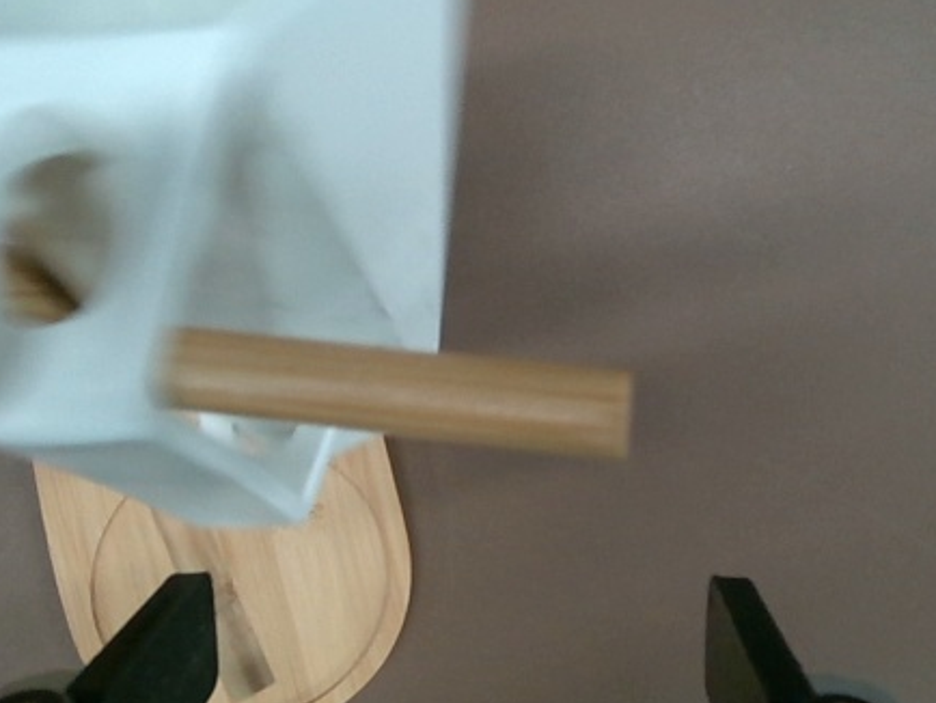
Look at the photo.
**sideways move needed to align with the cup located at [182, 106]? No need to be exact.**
Roughly 3 cm to the left for the cup located at [182, 106].

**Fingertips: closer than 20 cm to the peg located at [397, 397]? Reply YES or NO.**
YES

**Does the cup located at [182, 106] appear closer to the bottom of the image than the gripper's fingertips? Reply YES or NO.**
NO.

